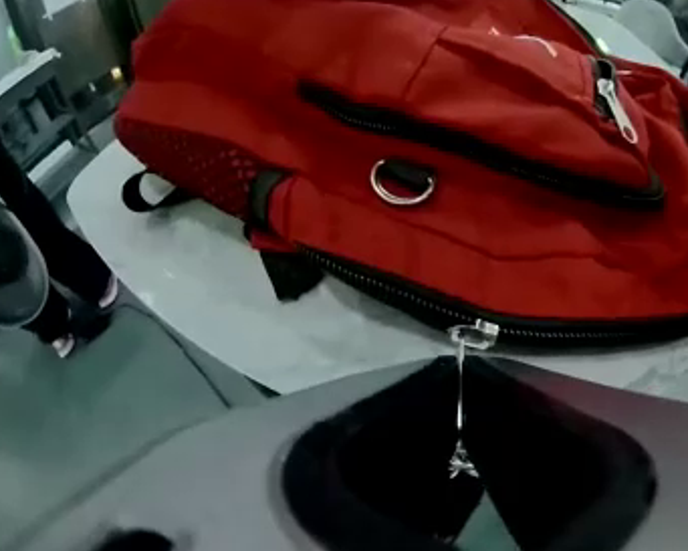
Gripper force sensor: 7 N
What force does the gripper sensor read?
7 N

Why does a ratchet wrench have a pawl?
The pawl lets the wrench drive in one direction and slip freely in the other.

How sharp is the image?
The image is rather soft and slightly blurry, especially in the background.

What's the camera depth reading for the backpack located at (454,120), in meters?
0.112

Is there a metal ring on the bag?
Yes, a silver metal ring is attached to it.

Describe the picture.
A red bag with black zippers lies on a pale tabletop, with part of a grey and black gripper in front and a person's legs at the left.

